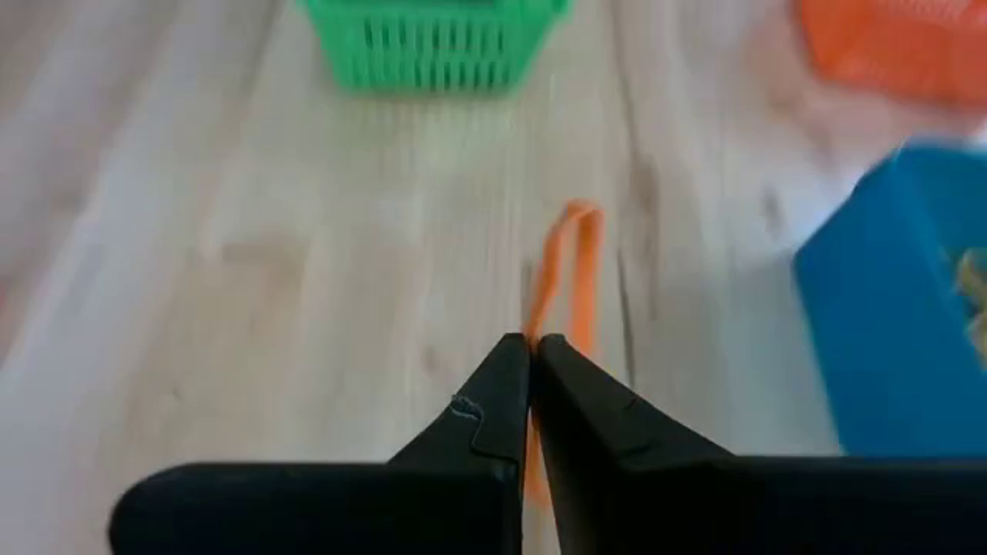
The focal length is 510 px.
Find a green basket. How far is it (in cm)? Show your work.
Pixel: (403, 45)
Edges: (323, 46), (538, 46)
Apparent size = 538 − 323 = 215 px
True size ≈ 9.3 cm
Distance from the camera = focal length × true size ÷ apparent size = 510 × 9.3 ÷ 215 = 22.1 cm
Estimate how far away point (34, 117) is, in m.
0.211
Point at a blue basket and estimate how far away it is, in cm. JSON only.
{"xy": [885, 302], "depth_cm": 18.1}
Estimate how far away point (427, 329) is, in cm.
19.6
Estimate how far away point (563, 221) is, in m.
0.227
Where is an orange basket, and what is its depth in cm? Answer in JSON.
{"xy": [902, 47], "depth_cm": 27.2}
